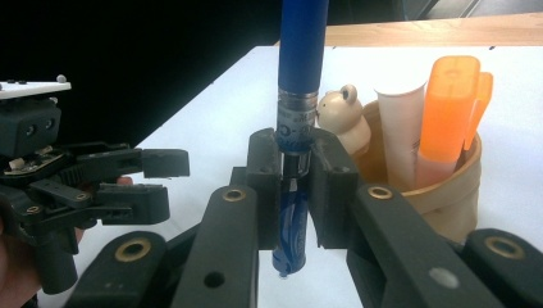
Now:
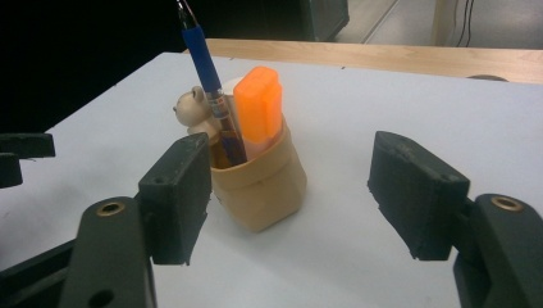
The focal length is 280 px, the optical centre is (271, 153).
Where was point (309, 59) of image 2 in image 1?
[431, 41]
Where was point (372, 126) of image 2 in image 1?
out of view
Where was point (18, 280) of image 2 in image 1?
on the gripper
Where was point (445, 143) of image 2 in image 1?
out of view
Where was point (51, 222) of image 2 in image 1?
[170, 224]
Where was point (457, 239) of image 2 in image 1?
on the gripper
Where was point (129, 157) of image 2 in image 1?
[237, 159]
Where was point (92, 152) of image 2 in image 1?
[199, 152]
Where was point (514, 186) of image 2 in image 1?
out of view
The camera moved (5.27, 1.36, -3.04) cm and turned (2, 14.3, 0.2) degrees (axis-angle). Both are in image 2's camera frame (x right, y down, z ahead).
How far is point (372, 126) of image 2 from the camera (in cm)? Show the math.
Same point in image 1: out of view, so can't triangulate
Depth ≈ 27.1 cm
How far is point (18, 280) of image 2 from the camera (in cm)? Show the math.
Same point in image 1: it moves with the camera, so can't triangulate
Depth ≈ 6.1 cm
